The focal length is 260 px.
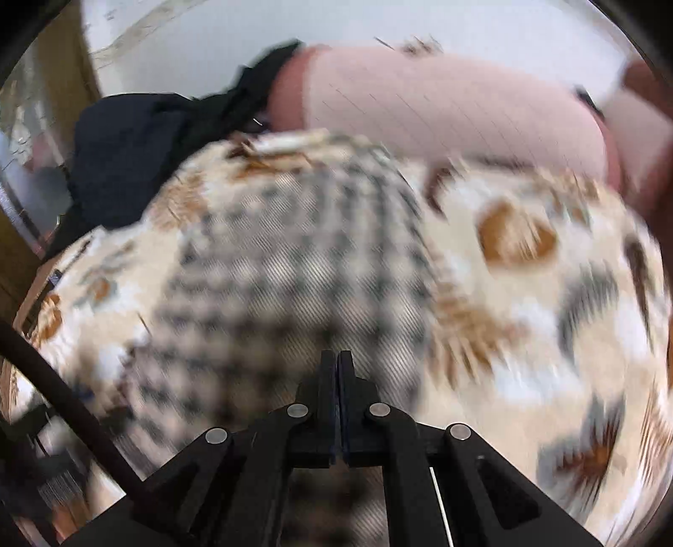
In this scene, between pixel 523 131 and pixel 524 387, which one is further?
pixel 523 131

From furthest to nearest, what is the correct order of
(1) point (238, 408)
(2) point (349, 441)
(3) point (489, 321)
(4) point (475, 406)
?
1. (3) point (489, 321)
2. (4) point (475, 406)
3. (1) point (238, 408)
4. (2) point (349, 441)

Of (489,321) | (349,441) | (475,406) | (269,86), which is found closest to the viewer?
(349,441)

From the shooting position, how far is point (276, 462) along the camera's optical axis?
0.164ft

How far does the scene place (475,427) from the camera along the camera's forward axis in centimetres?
14.7

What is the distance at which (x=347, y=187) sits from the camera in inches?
8.44

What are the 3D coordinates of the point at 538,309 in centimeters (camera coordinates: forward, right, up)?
(20.2, 20.4, -3.2)

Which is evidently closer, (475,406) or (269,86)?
(475,406)

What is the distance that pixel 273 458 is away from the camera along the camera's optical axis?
51mm

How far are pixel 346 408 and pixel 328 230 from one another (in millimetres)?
134

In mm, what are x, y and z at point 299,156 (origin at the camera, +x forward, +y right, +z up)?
(398, -60, 194)

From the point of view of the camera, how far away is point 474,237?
26.7 cm

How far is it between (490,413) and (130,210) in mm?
535

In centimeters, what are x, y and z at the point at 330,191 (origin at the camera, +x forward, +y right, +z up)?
(21.4, -0.5, 7.0)

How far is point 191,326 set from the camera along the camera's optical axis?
153mm

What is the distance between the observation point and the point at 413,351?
131 mm

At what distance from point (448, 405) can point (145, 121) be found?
0.582 m

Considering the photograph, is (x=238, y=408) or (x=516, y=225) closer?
(x=238, y=408)

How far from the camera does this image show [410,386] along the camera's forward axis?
0.121 m

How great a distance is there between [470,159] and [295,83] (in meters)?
0.341

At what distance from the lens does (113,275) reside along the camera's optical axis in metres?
0.262

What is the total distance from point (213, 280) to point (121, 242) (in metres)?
0.298

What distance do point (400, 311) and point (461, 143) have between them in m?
0.381
